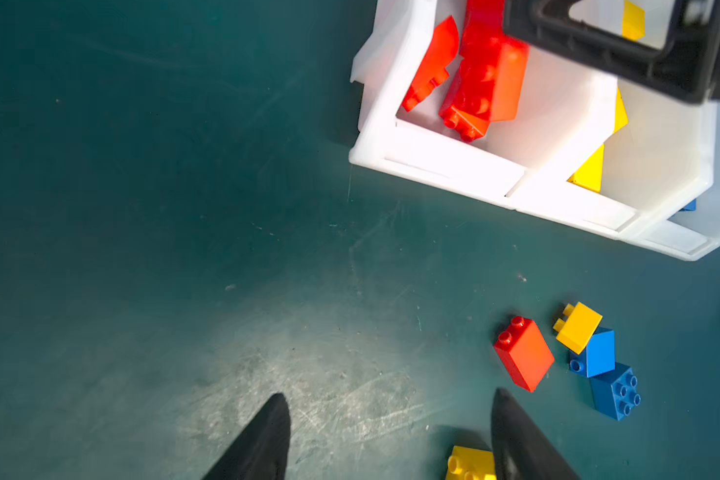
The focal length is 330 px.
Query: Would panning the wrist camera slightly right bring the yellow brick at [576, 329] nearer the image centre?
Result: yes
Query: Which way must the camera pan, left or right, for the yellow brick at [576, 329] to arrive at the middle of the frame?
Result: right
